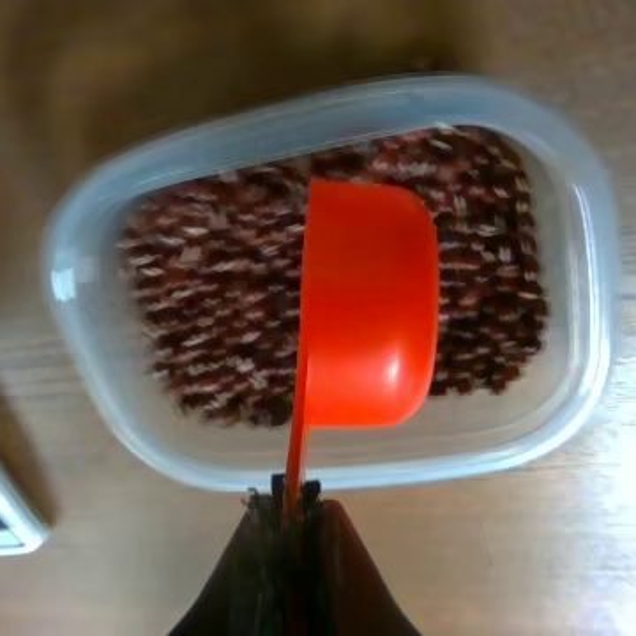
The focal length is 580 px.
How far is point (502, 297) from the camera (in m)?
0.182
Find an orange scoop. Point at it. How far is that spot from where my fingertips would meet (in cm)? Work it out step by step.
Where the fingertips would meet: pixel (304, 527), depth ≈ 9.5 cm
Orange scoop: pixel (371, 283), depth ≈ 11.0 cm
Ahead = object depth − fingertip depth = 11.0 − 9.5 = 1.5 cm
Right of the fingertips ≈ 1.3 cm
Down from the fingertips ≈ -4.1 cm
Distance = √(ahead² + right² + down²) = √(1.5² + 1.3² + (-4.1)²) = 4.6 cm
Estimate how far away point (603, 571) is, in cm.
28.6
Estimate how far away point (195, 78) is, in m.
0.211
